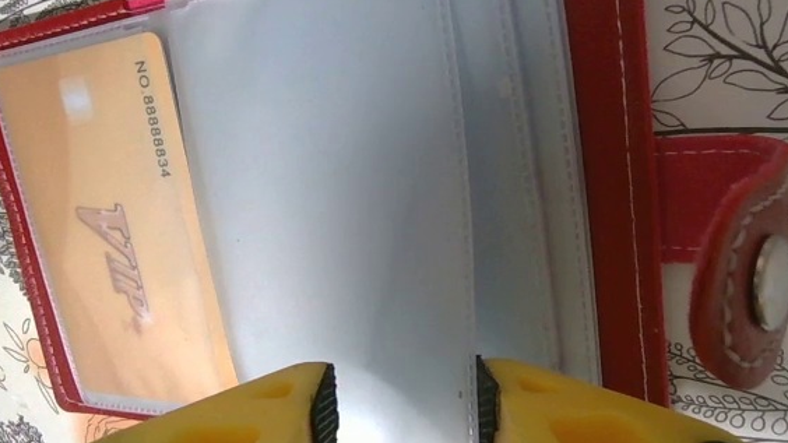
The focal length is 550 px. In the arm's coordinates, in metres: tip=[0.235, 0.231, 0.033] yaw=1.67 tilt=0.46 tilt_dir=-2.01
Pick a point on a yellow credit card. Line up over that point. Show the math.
Yellow credit card: at (108, 235)
Going straight down, the gripper lands at: (432, 345)
Offset right in the image: about -0.082 m
Offset up in the image: about 0.015 m
Image right, in the arm's axes = (cos(yaw), sin(yaw)) = (cos(1.67), sin(1.67)) = (-0.099, 0.995)
Image up, in the arm's axes = (-sin(yaw), cos(yaw)) = (-0.995, -0.099)
Move = offset right * image right + offset up * image up = -0.082 * (-0.099, 0.995) + 0.015 * (-0.995, -0.099) = (-0.007, -0.083) m
Goal = tip + move = (0.235, 0.231) + (-0.007, -0.083) = (0.228, 0.148) m
Length of the move = sqrt((-0.007)^2 + (-0.083)^2) = 0.083 m
Lined up before the move (within 0.02 m)? 0.083 >= 0.02, so no
